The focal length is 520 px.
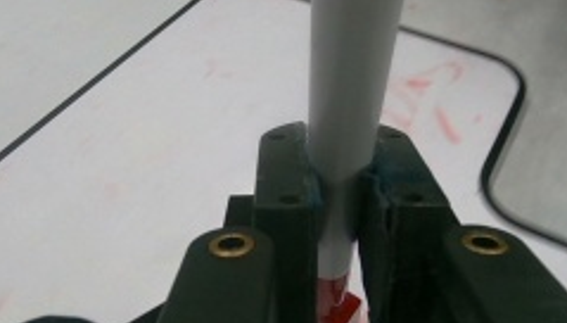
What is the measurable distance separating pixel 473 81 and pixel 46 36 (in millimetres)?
197

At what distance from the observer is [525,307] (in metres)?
0.060

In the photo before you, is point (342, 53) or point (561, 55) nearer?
point (342, 53)

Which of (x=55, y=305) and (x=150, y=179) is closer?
(x=55, y=305)

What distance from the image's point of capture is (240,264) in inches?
2.74

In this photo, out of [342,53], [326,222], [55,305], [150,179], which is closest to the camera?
[342,53]

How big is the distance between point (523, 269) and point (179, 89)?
17.4 centimetres

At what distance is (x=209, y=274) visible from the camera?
6.8 cm

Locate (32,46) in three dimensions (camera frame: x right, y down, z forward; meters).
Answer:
(-0.116, -0.053, 0.246)

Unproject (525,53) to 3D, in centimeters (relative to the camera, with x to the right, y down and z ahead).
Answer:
(10.9, -4.8, 23.0)

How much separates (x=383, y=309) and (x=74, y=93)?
18.0 cm

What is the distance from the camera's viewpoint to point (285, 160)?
93 mm

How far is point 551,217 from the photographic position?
0.556ft

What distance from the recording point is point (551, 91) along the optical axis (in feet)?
0.698

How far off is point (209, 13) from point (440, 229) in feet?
0.665

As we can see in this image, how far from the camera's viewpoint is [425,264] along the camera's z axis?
79mm

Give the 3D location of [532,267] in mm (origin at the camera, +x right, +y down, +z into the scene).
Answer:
(34, 14, 67)

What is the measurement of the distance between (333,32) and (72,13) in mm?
228

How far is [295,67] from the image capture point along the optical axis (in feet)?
0.737

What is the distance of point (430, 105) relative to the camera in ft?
0.674

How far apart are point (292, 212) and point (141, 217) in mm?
108

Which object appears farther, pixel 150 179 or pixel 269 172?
pixel 150 179

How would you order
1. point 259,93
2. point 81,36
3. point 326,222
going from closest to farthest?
point 326,222
point 259,93
point 81,36
